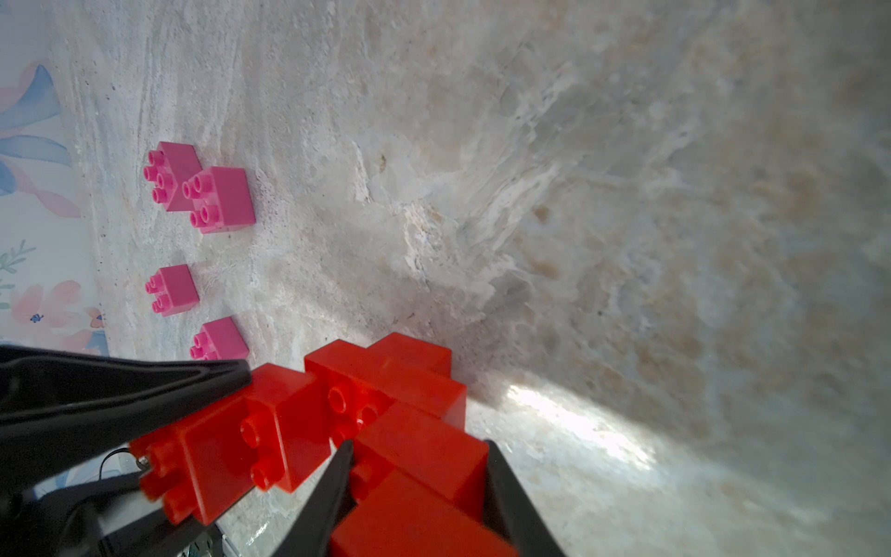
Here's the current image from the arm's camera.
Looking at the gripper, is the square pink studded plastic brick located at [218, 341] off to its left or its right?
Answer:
Easy: left.
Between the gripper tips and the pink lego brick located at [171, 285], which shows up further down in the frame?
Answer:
In the frame, the gripper tips appear further down.
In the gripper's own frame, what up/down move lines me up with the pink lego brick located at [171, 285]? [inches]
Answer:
For the arm to point straight at the pink lego brick located at [171, 285], its up/down shift in the gripper frame is 1.1in down.
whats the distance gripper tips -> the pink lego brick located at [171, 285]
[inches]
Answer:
About 10.3in.
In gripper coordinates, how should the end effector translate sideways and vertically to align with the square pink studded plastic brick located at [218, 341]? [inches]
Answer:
It's 5.8in left and 1.9in down in the gripper's frame.
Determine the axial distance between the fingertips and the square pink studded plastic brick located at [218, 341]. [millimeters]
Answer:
Around 116mm forward.
